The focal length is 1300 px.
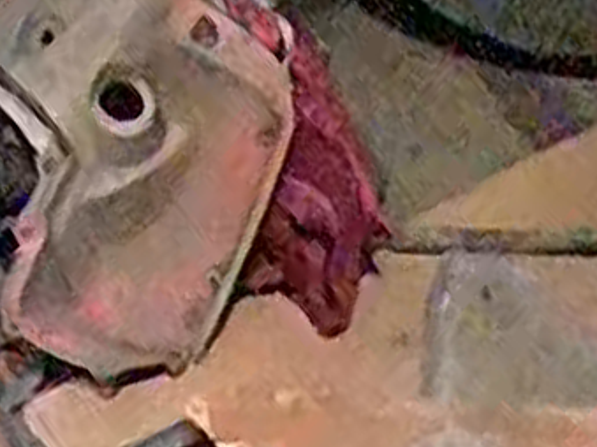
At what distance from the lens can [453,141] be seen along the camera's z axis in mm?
1221

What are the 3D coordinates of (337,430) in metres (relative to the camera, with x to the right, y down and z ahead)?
(0.025, 0.136, 0.856)

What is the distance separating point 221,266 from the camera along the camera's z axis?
957 millimetres

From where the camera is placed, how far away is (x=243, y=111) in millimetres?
950

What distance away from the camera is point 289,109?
948 mm

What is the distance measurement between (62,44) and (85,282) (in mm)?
175

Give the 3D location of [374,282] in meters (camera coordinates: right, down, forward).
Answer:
(0.060, 0.048, 1.055)

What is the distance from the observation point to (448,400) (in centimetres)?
87.3

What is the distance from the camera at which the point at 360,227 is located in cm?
103.6

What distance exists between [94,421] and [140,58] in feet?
0.870

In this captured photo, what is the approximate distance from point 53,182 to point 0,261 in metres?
0.072

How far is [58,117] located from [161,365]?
0.202m

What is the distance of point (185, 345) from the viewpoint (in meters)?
0.958

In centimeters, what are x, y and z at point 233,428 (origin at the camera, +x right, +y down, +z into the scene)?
(-4.4, 13.8, 87.2)

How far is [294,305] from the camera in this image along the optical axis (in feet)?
3.406

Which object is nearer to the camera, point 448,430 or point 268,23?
point 448,430

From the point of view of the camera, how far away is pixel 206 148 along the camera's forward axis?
0.957 m

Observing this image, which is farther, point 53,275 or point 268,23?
point 268,23

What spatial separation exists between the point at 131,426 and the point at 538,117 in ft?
1.730

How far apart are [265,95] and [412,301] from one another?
0.222 meters
